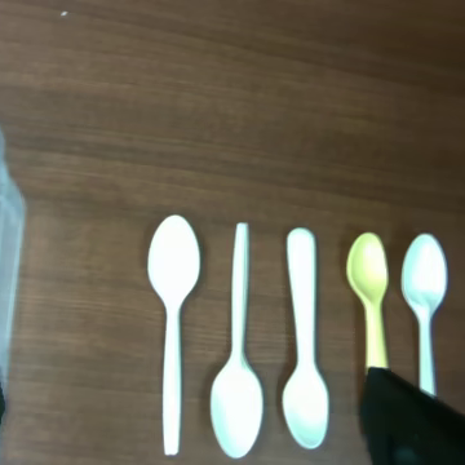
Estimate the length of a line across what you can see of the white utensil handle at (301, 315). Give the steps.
Actual size ≈ 10.3 cm
Opposite edges: (301, 229), (301, 363)
Apparent size = 363 − 229 = 134 px
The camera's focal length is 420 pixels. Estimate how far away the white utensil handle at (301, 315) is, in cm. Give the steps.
Distance = focal length × actual size ÷ apparent size = 420 × 10.3 ÷ 134 = 32.3 cm
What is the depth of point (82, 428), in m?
0.29
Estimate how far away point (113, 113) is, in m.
0.34
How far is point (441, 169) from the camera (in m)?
0.37
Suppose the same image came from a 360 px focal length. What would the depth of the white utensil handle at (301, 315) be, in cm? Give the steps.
Distance = focal length × actual size ÷ apparent size = 360 × 10.3 ÷ 134 = 27.7 cm
